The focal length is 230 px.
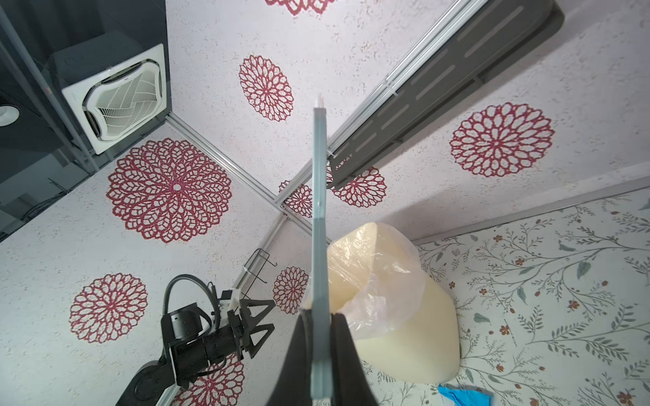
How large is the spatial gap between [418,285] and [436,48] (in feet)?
1.20

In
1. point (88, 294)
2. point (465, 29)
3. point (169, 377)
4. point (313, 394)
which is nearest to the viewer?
point (313, 394)

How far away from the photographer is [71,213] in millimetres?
673

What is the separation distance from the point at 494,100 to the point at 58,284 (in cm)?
112.9

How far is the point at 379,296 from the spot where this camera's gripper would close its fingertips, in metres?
0.28

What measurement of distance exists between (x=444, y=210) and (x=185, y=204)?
0.87 m

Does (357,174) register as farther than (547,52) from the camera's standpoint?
Yes

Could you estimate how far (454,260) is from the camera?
590mm

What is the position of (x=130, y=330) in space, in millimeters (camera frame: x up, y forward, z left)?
(-360, 656, 557)

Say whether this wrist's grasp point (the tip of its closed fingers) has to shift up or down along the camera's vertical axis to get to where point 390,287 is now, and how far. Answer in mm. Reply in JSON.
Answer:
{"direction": "down", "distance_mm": 80}

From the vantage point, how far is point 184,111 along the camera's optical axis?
844mm

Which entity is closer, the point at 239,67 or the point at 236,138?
the point at 239,67

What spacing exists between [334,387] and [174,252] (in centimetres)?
87.2

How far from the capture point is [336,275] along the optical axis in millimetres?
556

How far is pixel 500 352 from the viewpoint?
1.311 ft

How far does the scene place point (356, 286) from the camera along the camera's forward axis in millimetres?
539

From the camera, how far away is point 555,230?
445 millimetres

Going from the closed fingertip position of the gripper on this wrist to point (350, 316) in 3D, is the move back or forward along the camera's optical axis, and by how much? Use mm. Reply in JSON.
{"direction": "forward", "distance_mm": 250}

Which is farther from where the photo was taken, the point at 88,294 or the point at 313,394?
the point at 88,294

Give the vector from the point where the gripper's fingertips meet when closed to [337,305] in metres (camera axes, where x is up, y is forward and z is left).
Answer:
(-0.183, 0.432, -0.035)

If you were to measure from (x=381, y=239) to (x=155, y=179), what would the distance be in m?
0.81

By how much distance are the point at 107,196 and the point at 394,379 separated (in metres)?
0.97

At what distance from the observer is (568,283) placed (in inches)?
15.00

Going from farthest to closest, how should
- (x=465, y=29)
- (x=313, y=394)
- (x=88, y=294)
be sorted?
(x=88, y=294) > (x=465, y=29) > (x=313, y=394)

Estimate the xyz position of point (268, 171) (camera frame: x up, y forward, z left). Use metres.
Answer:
(0.097, 0.886, 0.211)

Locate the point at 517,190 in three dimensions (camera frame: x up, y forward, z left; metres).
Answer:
(0.016, 0.524, -0.449)

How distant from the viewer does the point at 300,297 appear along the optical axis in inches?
37.10
